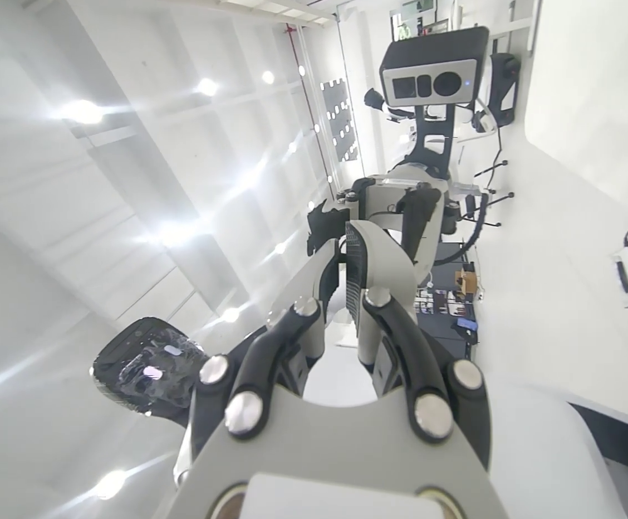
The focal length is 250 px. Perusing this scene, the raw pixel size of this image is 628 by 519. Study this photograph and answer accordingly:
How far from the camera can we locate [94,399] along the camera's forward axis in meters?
3.454

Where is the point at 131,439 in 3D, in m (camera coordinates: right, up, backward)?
(-2.303, -2.271, -3.715)

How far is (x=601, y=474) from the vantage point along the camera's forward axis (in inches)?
10.88

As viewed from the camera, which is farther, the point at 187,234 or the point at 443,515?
the point at 187,234

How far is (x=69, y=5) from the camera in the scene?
2.606m

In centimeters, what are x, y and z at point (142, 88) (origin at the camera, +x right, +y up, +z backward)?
(-223.9, 227.2, -336.1)

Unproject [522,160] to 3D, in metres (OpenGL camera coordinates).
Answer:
(1.906, 0.906, -1.985)

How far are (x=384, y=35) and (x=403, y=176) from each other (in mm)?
7012

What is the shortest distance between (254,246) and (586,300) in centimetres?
493.8

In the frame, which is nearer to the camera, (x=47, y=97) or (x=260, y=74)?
(x=47, y=97)

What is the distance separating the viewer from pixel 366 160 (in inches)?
261.87

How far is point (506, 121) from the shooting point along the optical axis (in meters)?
2.207

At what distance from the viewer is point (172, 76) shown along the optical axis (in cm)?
370.5

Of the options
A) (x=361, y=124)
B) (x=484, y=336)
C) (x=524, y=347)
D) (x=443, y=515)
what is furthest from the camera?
(x=361, y=124)

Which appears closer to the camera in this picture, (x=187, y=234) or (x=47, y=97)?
(x=47, y=97)

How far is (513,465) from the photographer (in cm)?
30.9

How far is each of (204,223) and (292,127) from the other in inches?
133.28

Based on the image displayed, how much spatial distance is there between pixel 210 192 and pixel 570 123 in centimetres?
454.8

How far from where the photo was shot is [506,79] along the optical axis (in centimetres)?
197.3

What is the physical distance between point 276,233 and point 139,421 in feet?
12.270

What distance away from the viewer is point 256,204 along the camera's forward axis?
5.186 metres

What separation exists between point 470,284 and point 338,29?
6.243 meters

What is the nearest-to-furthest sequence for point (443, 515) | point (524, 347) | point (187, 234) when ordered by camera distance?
point (443, 515) < point (524, 347) < point (187, 234)
